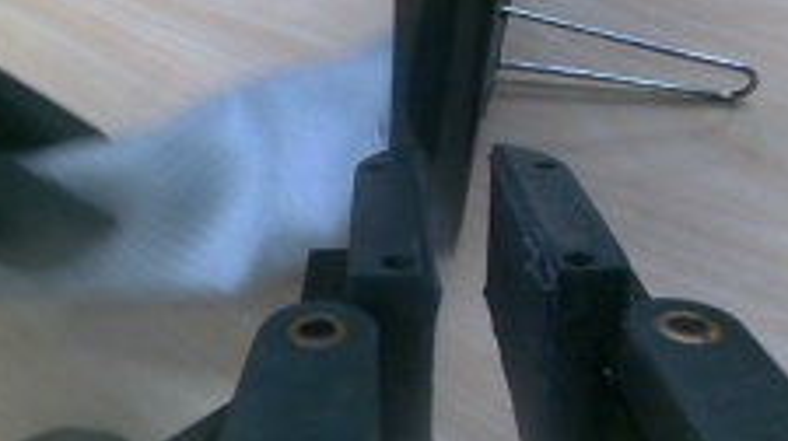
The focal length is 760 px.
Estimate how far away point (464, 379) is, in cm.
17.7
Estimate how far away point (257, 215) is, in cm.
16.6
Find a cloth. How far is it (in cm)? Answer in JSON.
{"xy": [222, 187], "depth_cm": 16.8}
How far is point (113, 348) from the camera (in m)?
0.198
